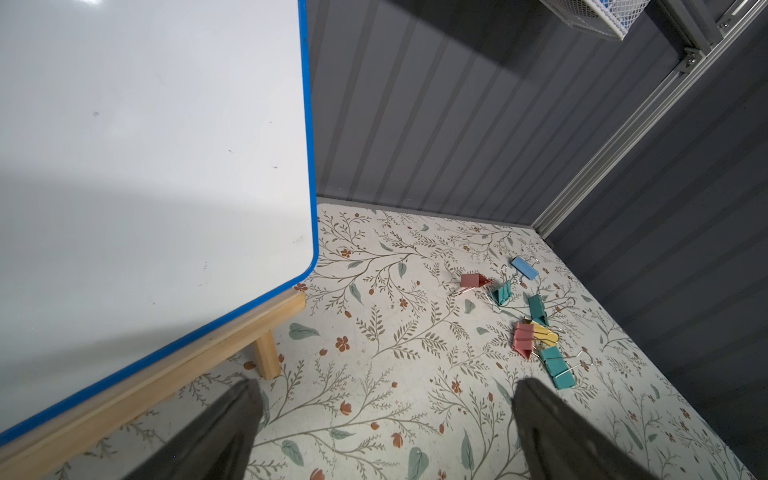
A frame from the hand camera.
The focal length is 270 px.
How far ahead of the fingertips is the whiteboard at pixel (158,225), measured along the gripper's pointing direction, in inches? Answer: Along the tool axis, the whiteboard at pixel (158,225) sits beyond the tool tip by 2.6 inches.
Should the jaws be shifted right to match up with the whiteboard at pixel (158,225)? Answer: no
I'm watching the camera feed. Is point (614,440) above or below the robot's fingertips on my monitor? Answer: In the frame, point (614,440) is below the robot's fingertips.
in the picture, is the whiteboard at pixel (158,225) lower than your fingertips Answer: No.
